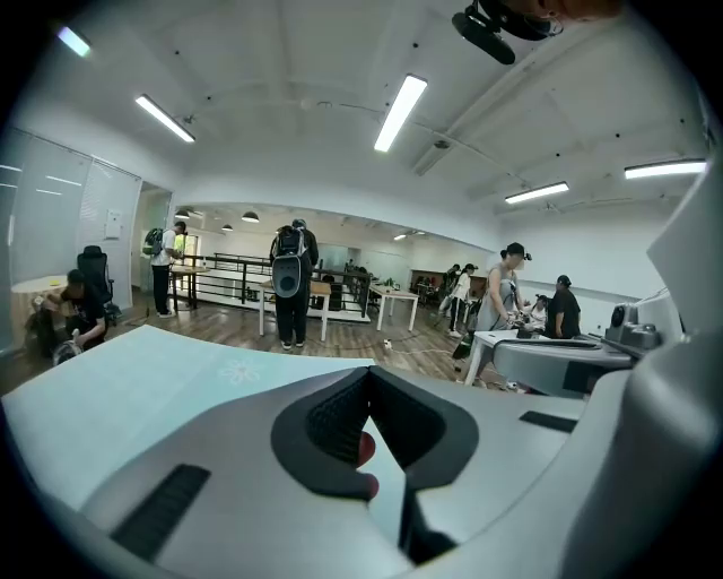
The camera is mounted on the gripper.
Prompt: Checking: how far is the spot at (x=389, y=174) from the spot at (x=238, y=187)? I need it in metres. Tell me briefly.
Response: About 2.95 metres.

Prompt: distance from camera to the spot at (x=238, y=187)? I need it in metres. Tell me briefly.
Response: I'd say 2.54 metres.

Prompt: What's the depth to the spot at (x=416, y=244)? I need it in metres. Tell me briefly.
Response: The depth is 5.51 metres.

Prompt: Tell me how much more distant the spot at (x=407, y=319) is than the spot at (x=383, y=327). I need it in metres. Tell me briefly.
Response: Looks like 0.74 metres.

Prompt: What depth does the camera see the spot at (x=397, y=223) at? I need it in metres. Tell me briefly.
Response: It's roughly 3.25 metres from the lens.

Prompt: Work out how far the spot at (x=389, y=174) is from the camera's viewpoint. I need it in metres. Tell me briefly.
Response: The spot at (x=389, y=174) sits about 3.07 metres away.

